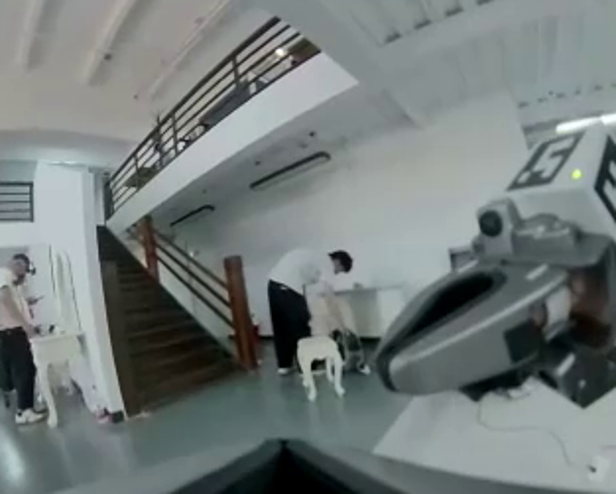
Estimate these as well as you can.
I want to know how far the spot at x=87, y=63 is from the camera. 491 centimeters.
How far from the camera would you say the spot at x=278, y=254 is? 468 centimeters.
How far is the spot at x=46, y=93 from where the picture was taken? 472 centimeters.
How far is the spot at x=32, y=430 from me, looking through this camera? 160 centimeters.
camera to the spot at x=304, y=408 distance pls 209 centimeters.
